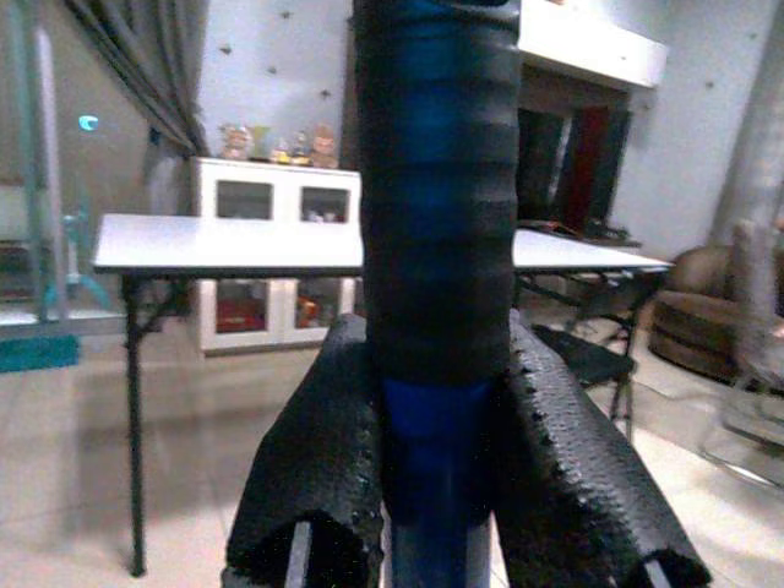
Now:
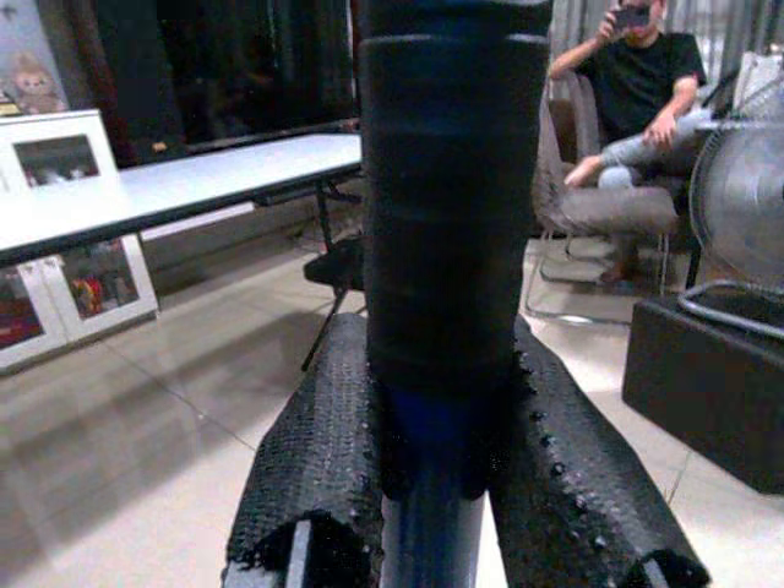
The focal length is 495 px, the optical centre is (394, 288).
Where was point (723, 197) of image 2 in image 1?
out of view
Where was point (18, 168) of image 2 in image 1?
[298, 205]
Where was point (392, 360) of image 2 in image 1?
on the gripper
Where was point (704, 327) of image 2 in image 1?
out of view
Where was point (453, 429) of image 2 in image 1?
on the gripper
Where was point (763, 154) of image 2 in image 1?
out of view
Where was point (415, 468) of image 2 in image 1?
on the gripper
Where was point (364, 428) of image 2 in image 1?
on the gripper
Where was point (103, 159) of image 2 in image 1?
[352, 210]
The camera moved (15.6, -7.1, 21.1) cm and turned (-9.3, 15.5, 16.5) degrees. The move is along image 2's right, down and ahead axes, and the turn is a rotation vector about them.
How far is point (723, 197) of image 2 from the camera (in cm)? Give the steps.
Match in image 1: out of view, so can't triangulate
Estimated depth: about 100.9 cm
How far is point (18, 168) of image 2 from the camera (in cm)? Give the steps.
Match in image 1: (298, 205)
Lens distortion: small
Corrected for the turn = (298, 205) rotated by (9.3, -15.5, -16.5) degrees = (106, 163)
Parallax in x = 106 - 18 = 88 px
Pixels from centre = 106 - 394 = -288 px
Depth = (focal length * move right - pixels from centre * move ahead) / parallax = (495 * 15.6 - (-288) * 21.1) / 88 = (7722 - (-6076.8)) / 88 = 13798.8 / 88 = 156.8 cm
